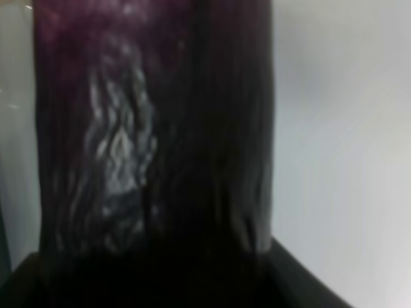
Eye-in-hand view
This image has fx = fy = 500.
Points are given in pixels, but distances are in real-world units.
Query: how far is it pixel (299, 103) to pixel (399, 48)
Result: Just about 5.3 cm.
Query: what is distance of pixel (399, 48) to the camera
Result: 24.5 cm or so.
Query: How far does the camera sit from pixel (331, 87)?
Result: 25.2 cm from the camera.
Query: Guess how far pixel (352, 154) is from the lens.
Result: It's roughly 24.9 cm from the lens.
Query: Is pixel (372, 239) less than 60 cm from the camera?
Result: yes
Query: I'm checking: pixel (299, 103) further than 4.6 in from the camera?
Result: yes
